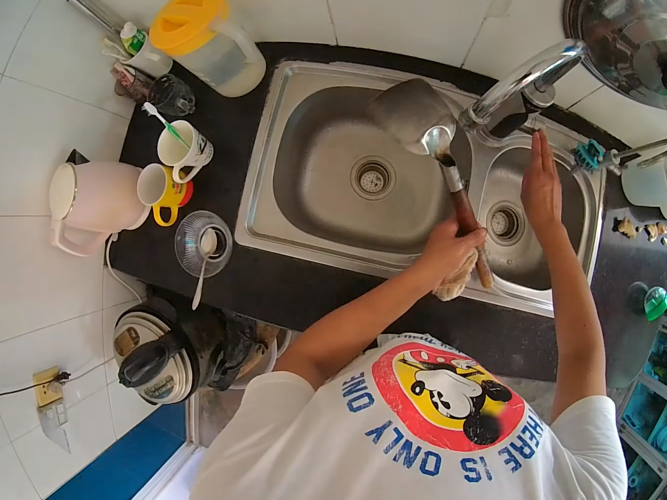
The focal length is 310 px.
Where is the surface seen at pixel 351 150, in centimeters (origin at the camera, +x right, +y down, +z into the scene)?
(4.6, -24.8, 73.3)

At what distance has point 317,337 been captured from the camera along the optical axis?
0.367 m

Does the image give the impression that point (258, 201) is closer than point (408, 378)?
No

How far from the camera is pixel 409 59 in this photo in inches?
19.71

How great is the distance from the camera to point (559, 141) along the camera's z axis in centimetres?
47.1

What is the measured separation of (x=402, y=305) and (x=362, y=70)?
1.435 feet

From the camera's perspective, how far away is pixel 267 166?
0.561m

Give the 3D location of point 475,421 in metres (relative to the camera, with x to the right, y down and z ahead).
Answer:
(0.122, 0.146, 0.212)

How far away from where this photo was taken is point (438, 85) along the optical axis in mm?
499

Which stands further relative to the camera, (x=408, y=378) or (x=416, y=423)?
(x=408, y=378)

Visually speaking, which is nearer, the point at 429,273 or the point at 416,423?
the point at 416,423

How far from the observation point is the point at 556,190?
1.230 feet

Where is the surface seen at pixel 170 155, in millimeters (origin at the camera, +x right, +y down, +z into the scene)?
(-294, -174, 481)

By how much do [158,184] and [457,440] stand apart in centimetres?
58.3

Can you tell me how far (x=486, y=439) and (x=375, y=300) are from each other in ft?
0.708

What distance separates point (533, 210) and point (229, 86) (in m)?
0.599

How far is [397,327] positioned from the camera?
55.9 cm

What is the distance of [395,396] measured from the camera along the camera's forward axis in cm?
23.4

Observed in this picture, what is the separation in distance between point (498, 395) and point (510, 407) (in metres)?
0.019

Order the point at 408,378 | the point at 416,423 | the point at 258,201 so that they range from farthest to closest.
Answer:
the point at 258,201
the point at 408,378
the point at 416,423

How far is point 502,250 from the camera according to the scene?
66.4 cm

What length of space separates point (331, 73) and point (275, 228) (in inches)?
12.74

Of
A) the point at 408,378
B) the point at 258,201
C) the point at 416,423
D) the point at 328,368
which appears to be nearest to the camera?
the point at 416,423
